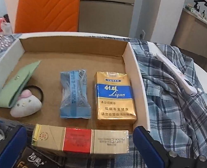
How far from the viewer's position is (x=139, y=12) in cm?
132.2

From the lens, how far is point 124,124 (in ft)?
0.537

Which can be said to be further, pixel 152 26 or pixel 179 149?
pixel 152 26

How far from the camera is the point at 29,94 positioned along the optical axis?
15.3 cm

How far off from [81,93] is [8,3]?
1.776 m

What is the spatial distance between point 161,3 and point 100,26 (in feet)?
1.916

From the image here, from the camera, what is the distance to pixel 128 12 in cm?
84.8

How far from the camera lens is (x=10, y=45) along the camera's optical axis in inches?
10.50

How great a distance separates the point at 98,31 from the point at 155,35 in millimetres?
546

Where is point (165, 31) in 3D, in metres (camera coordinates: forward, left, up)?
(1.021, -0.613, 0.495)

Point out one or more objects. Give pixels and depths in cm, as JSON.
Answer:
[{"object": "cardboard box", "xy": [138, 80], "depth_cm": 18.5}, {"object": "gold pack", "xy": [114, 96], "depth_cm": 18.0}, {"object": "gold-and-red cigarette pack", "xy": [79, 140], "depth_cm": 9.9}]

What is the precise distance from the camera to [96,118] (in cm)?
15.9

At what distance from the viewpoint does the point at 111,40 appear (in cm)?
24.5

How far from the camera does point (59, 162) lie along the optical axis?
0.410 feet

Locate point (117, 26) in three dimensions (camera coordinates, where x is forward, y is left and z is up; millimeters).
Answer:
(943, -126, 459)

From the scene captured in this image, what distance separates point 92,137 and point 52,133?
0.119ft

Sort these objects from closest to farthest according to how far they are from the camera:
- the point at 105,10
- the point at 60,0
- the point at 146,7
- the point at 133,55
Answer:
the point at 133,55 → the point at 60,0 → the point at 105,10 → the point at 146,7

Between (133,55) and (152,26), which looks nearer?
(133,55)
